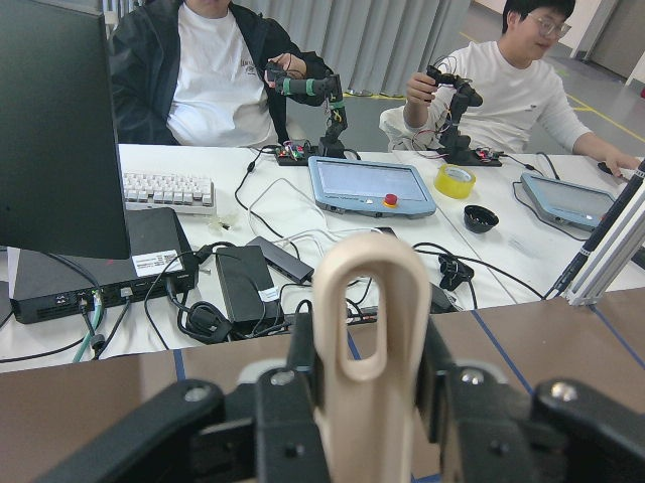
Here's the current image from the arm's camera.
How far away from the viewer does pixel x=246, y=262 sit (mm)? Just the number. 874
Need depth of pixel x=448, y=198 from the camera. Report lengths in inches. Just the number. 52.6
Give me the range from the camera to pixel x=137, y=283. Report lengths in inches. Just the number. 30.2
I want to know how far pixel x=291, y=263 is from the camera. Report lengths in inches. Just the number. 35.4
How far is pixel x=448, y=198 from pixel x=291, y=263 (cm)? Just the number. 62.7
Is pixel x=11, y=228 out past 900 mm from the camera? no
